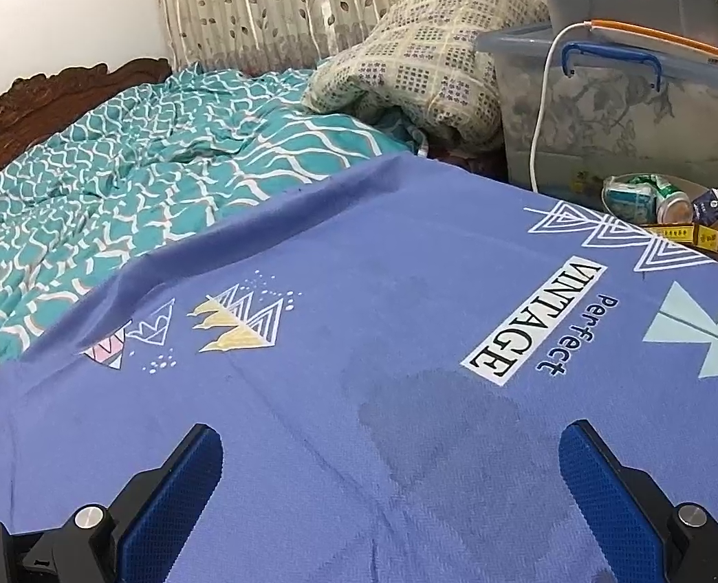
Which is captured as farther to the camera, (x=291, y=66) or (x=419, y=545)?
(x=291, y=66)

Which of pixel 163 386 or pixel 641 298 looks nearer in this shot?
pixel 641 298

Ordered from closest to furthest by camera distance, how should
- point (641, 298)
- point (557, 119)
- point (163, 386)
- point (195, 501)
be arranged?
point (195, 501) → point (641, 298) → point (163, 386) → point (557, 119)

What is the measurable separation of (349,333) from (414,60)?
0.571m

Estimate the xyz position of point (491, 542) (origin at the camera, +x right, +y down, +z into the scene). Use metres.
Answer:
(0.066, 0.128, 0.180)

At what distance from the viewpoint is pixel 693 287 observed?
282 millimetres

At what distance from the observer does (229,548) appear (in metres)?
0.205

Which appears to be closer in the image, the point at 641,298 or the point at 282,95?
the point at 641,298

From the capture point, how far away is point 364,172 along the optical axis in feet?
1.881

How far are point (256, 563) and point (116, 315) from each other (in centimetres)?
37.7

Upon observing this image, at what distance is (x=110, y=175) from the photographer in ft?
3.706

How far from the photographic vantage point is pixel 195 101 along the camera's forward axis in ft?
5.413

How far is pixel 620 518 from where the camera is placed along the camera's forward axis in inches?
2.54

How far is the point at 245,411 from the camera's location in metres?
0.294

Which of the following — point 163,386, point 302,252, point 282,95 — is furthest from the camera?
point 282,95

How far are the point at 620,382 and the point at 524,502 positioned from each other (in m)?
0.109

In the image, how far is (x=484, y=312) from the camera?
324 mm

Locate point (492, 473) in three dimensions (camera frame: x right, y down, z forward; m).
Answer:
(0.074, 0.102, 0.213)

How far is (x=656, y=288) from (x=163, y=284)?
53.7 centimetres

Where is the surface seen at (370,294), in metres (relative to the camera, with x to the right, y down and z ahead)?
(0.010, 0.003, 0.382)

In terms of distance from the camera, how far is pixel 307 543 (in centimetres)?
20.1

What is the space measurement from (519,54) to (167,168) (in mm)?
921

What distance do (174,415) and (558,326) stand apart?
30.9 centimetres
